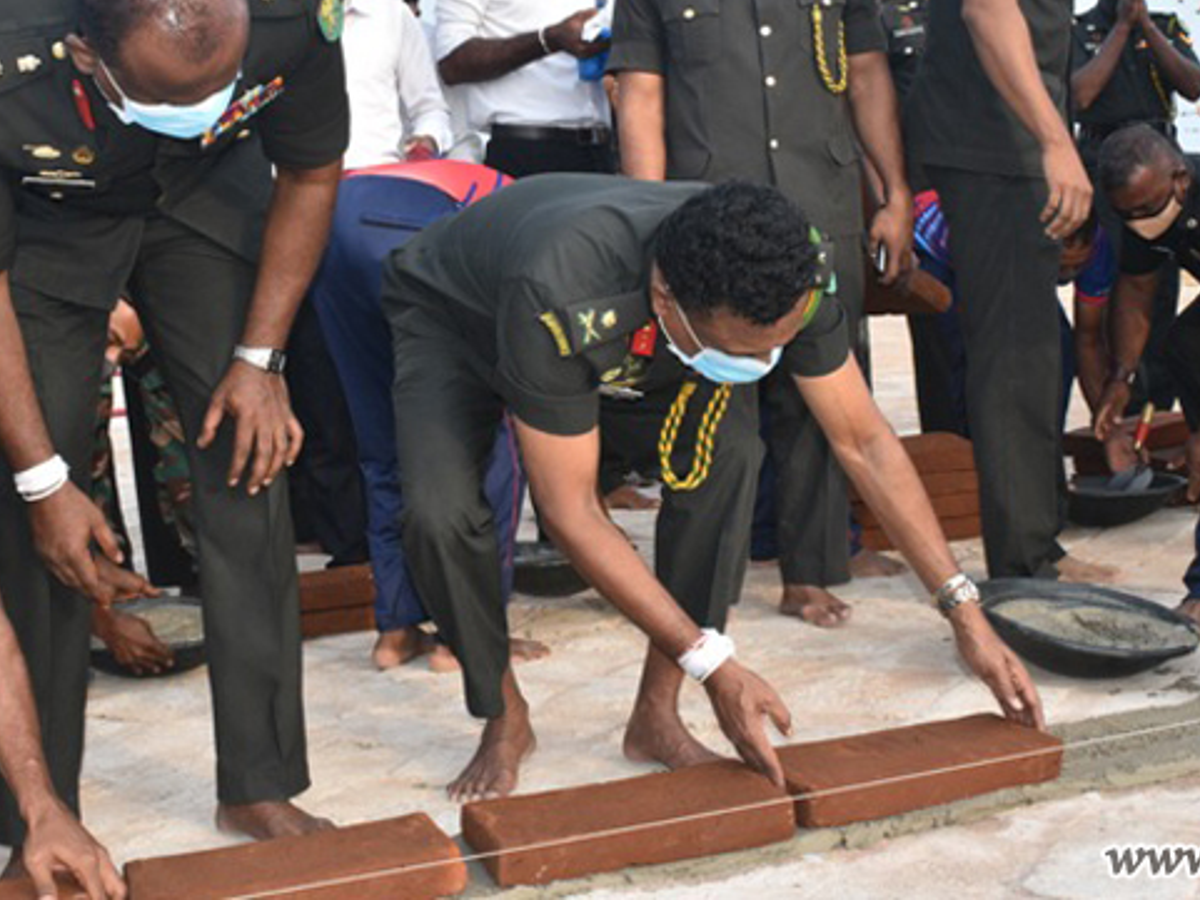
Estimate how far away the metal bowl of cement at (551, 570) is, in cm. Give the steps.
Endpoints: (512, 586), (589, 586)
Actual size ~ 21.0 cm
Size in pixels = 589 - 512 = 77 px
Focal length ~ 1800 px
Depth = focal length * actual size / size in pixels = 1800 * 21.0 / 77 = 490.9 cm
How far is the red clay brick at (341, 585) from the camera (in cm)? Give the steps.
Endpoints: (298, 591), (374, 585)
Actual size ~ 20.1 cm
Size in pixels = sqrt((374 - 298)**2 + (591 - 585)**2) = 76 px
Depth = focal length * actual size / size in pixels = 1800 * 20.1 / 76 = 476.1 cm
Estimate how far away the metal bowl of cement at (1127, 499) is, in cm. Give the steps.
Endpoints: (1066, 504), (1185, 494)
Actual size ~ 36.1 cm
Size in pixels = sqrt((1185 - 1066)**2 + (504 - 494)**2) = 119 px
Depth = focal length * actual size / size in pixels = 1800 * 36.1 / 119 = 546.1 cm
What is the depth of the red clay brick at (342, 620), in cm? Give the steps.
Endpoints: (302, 627), (373, 618)
Actual size ~ 19.1 cm
Size in pixels = sqrt((373 - 302)**2 + (627 - 618)**2) = 72 px
Depth = focal length * actual size / size in pixels = 1800 * 19.1 / 72 = 477.5 cm
